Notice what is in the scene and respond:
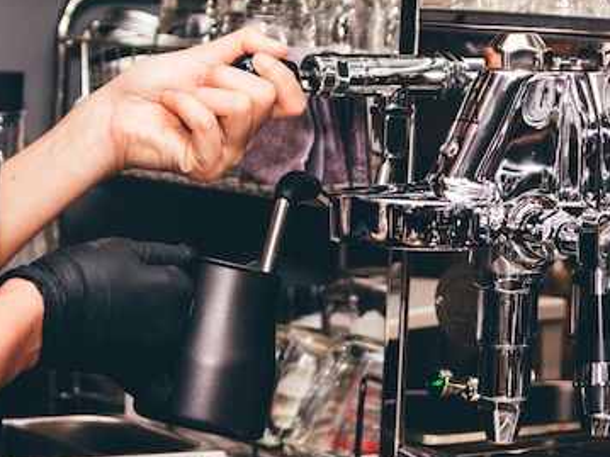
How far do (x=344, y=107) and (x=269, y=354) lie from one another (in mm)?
513

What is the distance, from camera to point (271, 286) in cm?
127

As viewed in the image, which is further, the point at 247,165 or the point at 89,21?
the point at 89,21

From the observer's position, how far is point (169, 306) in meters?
1.25

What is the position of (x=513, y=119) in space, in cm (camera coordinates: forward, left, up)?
(116, -15, 8)

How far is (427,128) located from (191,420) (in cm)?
35

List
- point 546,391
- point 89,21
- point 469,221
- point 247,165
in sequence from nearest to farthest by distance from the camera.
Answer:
point 469,221, point 546,391, point 247,165, point 89,21

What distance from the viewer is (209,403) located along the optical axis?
124 cm

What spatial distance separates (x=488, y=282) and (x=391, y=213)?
0.37 feet

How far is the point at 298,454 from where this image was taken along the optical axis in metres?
1.90

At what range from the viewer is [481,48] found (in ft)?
4.49

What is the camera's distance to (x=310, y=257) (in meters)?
2.35

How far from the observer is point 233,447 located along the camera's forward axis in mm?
1940

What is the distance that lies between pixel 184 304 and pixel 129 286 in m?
0.05

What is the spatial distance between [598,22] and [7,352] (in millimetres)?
533

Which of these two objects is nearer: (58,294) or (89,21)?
(58,294)

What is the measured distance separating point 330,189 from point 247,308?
0.48m

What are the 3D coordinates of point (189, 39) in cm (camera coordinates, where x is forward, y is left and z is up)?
(203, 15, 24)

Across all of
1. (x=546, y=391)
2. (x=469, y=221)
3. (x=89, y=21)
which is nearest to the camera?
(x=469, y=221)

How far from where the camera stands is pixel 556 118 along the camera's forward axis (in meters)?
1.16

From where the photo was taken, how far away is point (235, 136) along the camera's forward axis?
1321 mm

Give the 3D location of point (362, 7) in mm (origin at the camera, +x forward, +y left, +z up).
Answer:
(1734, -63, 241)

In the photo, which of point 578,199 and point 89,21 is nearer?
point 578,199
